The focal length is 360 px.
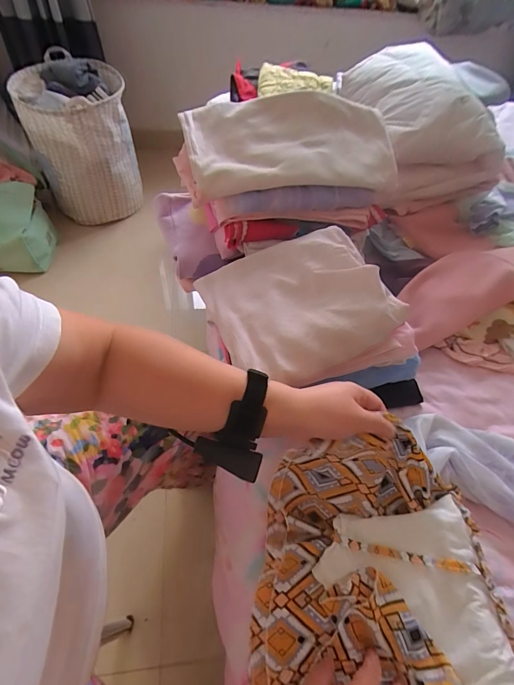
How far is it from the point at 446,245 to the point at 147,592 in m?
1.072

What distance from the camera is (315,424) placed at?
357 millimetres

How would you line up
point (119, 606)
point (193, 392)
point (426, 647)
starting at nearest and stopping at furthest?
point (193, 392) < point (426, 647) < point (119, 606)

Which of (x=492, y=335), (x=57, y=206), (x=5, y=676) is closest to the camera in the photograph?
(x=5, y=676)

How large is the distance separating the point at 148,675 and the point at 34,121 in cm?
162.0

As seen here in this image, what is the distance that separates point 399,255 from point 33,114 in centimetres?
125.3

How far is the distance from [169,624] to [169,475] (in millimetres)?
432

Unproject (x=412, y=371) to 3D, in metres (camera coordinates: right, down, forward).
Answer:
(0.245, 0.046, 0.568)

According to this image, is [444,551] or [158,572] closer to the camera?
[444,551]

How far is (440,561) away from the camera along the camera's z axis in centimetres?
42.5

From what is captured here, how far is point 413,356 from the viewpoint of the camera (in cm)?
54.1

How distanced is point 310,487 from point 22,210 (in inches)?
54.29

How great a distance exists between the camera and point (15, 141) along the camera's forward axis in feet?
4.871

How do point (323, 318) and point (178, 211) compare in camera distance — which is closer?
point (323, 318)

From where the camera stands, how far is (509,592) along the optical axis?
0.439 metres

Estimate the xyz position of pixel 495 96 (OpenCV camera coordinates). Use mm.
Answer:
(693, -714, 1043)

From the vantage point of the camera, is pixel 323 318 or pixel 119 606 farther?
pixel 119 606

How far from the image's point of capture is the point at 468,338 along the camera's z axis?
26.71 inches

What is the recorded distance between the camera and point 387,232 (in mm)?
849

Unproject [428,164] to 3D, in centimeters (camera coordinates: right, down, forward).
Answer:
(36.2, -37.7, 75.9)

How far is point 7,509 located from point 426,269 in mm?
733

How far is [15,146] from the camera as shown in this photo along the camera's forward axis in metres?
1.495

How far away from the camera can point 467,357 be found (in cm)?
66.2
